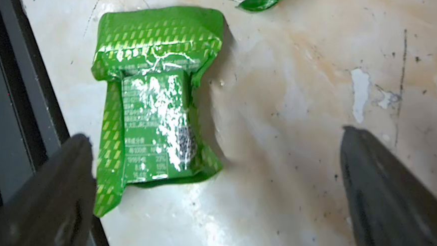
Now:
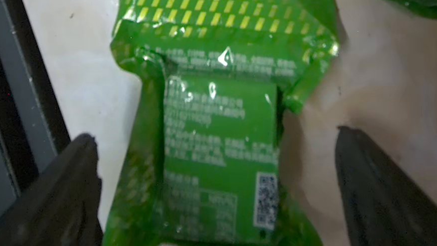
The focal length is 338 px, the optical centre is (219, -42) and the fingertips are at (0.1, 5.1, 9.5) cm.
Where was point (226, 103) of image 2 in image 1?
[157, 87]
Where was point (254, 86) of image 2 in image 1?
[173, 74]
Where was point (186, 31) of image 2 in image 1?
[134, 52]
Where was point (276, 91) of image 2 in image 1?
[185, 74]
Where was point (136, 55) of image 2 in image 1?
[108, 74]
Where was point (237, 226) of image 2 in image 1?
[168, 164]
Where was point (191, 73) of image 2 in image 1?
[139, 76]
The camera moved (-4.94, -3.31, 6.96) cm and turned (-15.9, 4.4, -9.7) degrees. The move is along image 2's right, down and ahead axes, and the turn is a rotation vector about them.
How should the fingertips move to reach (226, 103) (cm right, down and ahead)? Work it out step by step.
In image 1: (157, 87)
Lens distortion: small
Without the rotation = (157, 87) rotated by (15.9, -4.4, 9.7) degrees = (122, -24)
Disparity in y = -24 - 103 = -127 px
Pixels from centre = -24 - (-42) = 18 px
Depth = (focal length × move down - pixels from centre × move ahead) / disparity = (338 × (-3.31) - 18 × 6.96) / (-127) = (-1118.78 - 125.28) / (-127) = -1244.06 / (-127) = 9.8 cm
Right of the camera ≈ 0.2 cm
Down from the camera ≈ 3.9 cm
Offset = (right, down, depth) - fingertips = (0.2, 3.9, 9.8) - (0.1, 5.1, 9.5) = (0.1, -1.2, 0.3) cm
Between the fingers? maybe
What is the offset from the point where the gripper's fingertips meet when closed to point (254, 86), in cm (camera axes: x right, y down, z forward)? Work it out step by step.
In image 1: (173, 74)
Lens distortion: small
Without the rotation = (173, 74) rotated by (15.9, -4.4, 9.7) degrees = (139, -34)
Disparity in y = -34 - 86 = -120 px
Pixels from centre = -34 - (-42) = 8 px
Depth = (focal length × move down - pixels from centre × move ahead) / disparity = (338 × (-3.31) - 8 × 6.96) / (-120) = (-1118.78 - 55.68) / (-120) = -1174.46 / (-120) = 9.8 cm
Right of the camera ≈ 1.0 cm
Down from the camera ≈ 3.5 cm
Offset = (right, down, depth) - fingertips = (1.0, 3.5, 9.8) - (0.1, 5.1, 9.5) = (0.9, -1.6, 0.3) cm
Between the fingers? maybe
